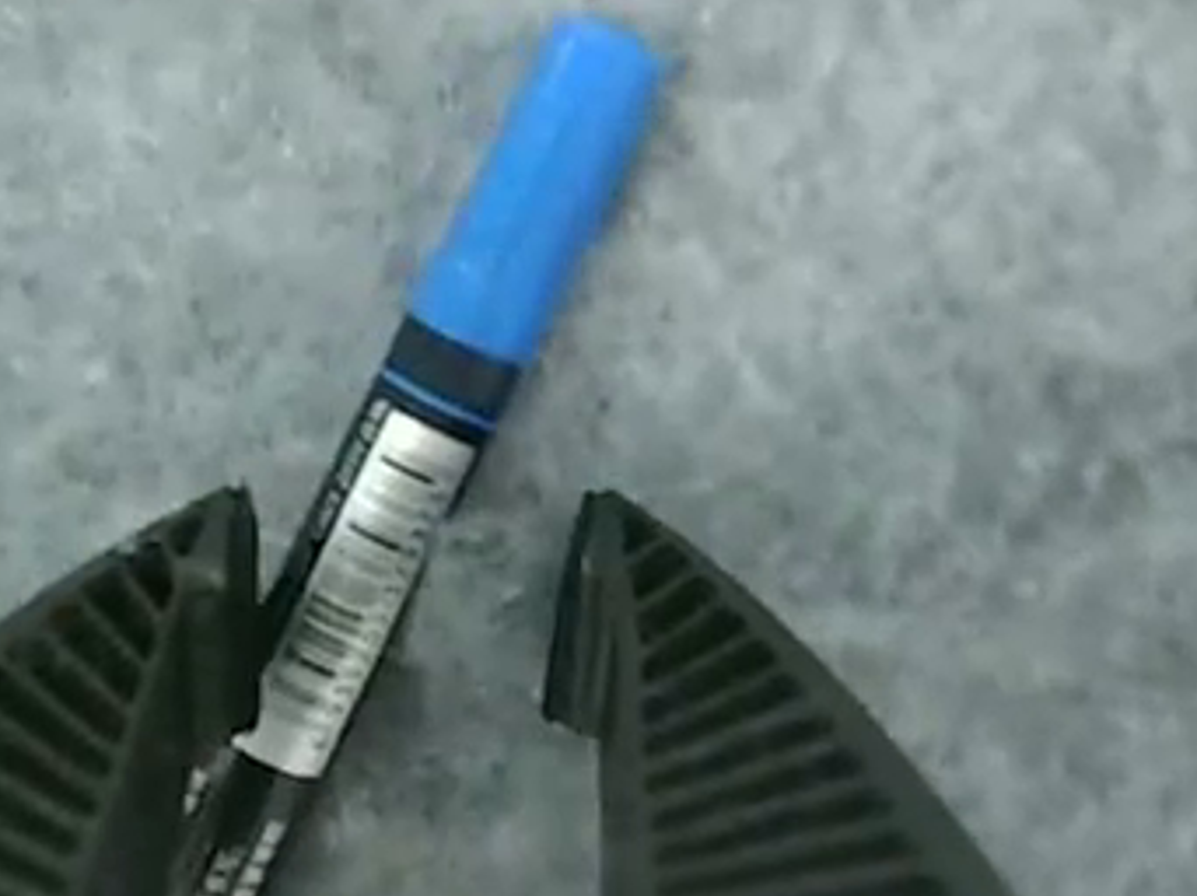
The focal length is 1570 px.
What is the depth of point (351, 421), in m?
0.123
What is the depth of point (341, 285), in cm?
12.4
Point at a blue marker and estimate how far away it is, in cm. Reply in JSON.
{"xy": [530, 197], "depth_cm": 11.4}
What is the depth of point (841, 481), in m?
0.117
